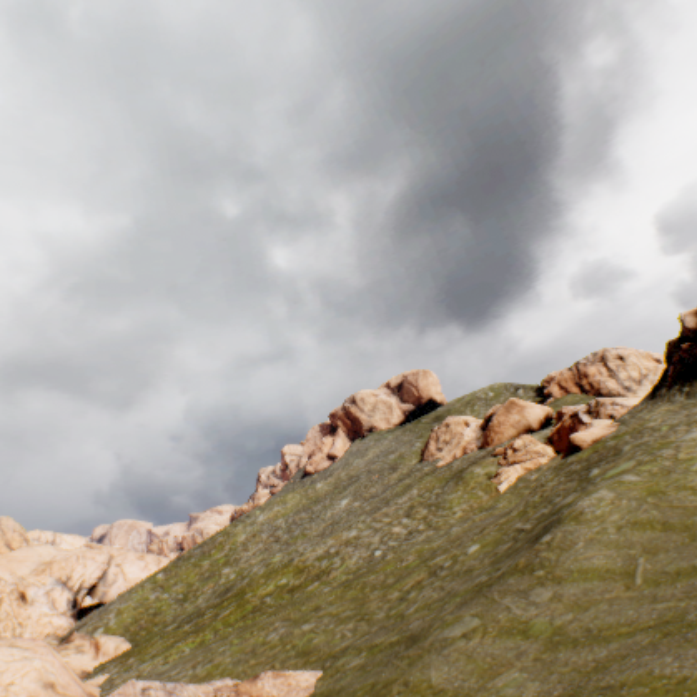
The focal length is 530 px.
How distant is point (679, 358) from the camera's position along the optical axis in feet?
125

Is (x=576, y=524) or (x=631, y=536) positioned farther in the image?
(x=576, y=524)

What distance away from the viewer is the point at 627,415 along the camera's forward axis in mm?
37879

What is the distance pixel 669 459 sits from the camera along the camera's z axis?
23506mm

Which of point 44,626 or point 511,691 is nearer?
point 511,691

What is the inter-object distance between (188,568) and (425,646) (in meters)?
71.0

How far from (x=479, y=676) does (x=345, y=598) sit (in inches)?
862

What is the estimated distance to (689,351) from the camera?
36.7 metres

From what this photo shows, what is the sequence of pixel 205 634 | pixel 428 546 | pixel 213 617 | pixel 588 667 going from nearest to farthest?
pixel 588 667
pixel 428 546
pixel 205 634
pixel 213 617

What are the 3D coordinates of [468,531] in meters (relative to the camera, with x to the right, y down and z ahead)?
(7.91, 12.24, 37.94)

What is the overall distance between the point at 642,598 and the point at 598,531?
5.59 meters

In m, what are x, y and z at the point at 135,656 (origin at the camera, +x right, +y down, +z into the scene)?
(-18.68, 26.54, 47.46)

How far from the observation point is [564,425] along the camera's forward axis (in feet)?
197

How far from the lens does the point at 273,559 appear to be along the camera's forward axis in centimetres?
6713

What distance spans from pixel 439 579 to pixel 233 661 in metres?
11.5

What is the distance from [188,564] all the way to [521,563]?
71.2 meters

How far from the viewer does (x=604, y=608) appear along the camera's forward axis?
13.5m

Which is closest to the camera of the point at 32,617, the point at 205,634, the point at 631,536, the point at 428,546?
the point at 631,536

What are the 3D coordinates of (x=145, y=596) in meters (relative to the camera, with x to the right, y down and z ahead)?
(-27.32, 32.77, 72.21)

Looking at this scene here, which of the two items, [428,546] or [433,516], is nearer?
[428,546]

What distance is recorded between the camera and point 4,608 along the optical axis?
68194 millimetres

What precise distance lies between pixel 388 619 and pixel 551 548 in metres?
9.28

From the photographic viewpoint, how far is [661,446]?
26.1 m
